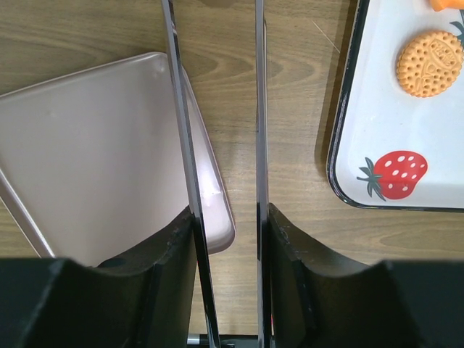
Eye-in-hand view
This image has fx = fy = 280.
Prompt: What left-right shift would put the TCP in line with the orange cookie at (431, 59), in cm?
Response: 15.2 centimetres right

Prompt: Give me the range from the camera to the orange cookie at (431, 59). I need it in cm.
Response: approximately 21.4 centimetres

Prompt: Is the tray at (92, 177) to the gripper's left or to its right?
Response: left

